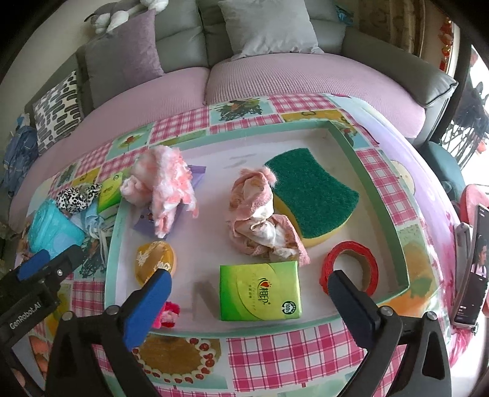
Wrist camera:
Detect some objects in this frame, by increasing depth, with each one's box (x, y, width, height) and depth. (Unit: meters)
green tissue pack: [220, 261, 82, 60], 0.134 m
pink fluffy cloth: [152, 301, 28, 28], 0.135 m
red tape roll: [319, 241, 60, 55], 0.144 m
pink fluffy cloth: [120, 145, 78, 94], 0.145 m
pink fluffy cloth: [228, 167, 82, 99], 0.146 m
green sponge: [265, 148, 94, 99], 0.159 m
yellow round container: [135, 241, 41, 45], 0.167 m
white shallow tray: [105, 128, 304, 209], 0.187 m
purple plastic packet: [133, 165, 73, 75], 0.197 m

